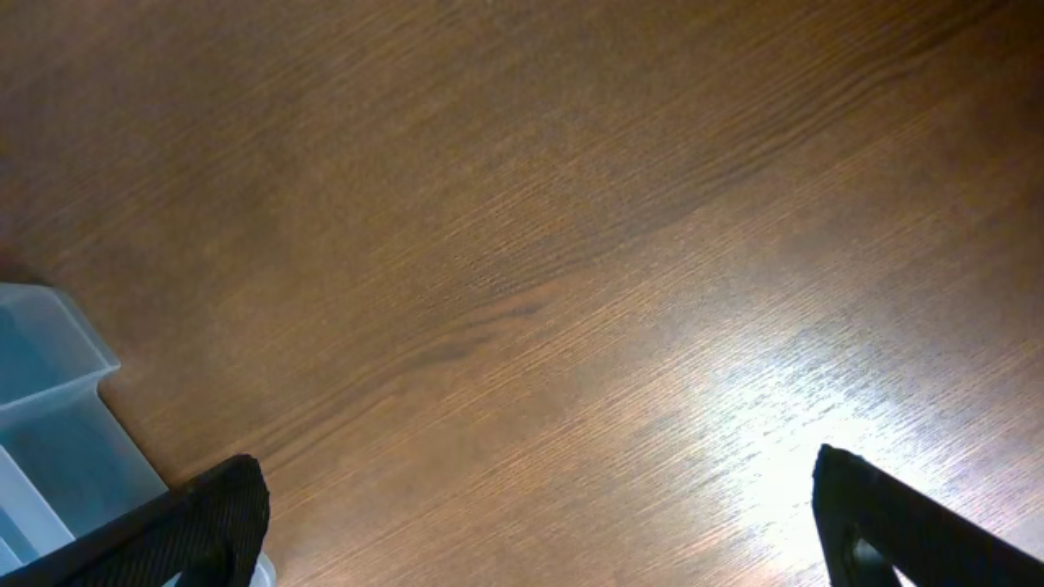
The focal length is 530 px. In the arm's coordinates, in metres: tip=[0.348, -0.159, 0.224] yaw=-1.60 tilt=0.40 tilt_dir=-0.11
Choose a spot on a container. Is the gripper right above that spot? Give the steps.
Container: pixel (77, 475)
Where the gripper would land: (507, 337)
Gap right in the picture ≈ -0.228 m
Gap up in the picture ≈ -0.069 m
Picture right, in the arm's axes = (cos(yaw), sin(yaw)) = (cos(-1.60), sin(-1.60)) = (-0.029, -1.000)
Picture up, in the arm's axes = (-sin(yaw), cos(yaw)) = (1.000, -0.029)
Move = gap right × picture right + gap up × picture up = -0.228 × (-0.029, -1.000) + (-0.069) × (1.000, -0.029) = (-0.062, 0.230) m
Goal = tip + move = (0.348, -0.159) + (-0.062, 0.230) = (0.286, 0.071) m
Distance to move = √((-0.062)² + 0.230²) = 0.238 m
Lined up (within 0.02 m)? 0.238 ≥ 0.02, so no
